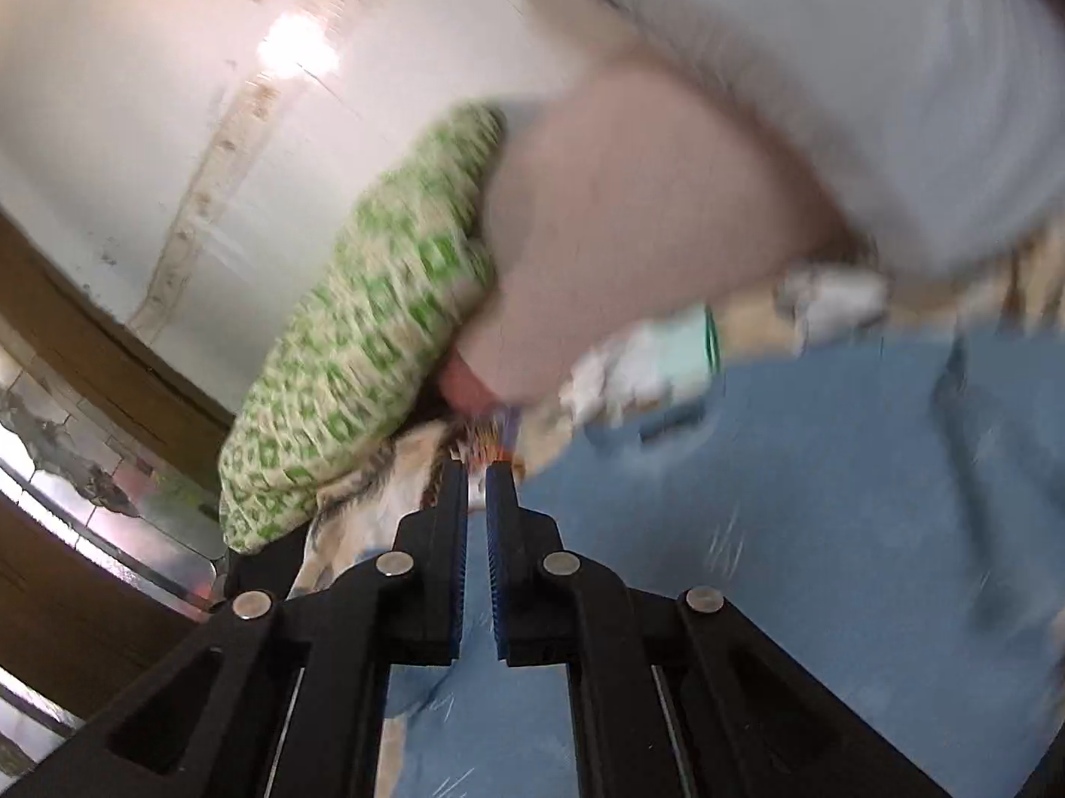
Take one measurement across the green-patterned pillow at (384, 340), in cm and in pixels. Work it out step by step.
Physical size ≈ 16.6 cm
Edge pixels: (307, 294), (431, 369)
Size in pixels = √((431 - 307)² + (369 - 294)²) = 145 px
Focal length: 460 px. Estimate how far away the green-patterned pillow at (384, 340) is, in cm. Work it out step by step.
Depth = focal length × physical size / size in pixels = 460 × 16.6 / 145 = 52.7 cm
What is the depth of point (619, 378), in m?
0.390
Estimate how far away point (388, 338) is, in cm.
48.5
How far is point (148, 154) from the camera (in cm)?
75.9
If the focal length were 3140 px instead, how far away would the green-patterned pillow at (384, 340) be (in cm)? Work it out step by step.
Depth = focal length × physical size / size in pixels = 3140 × 16.6 / 145 = 359.5 cm
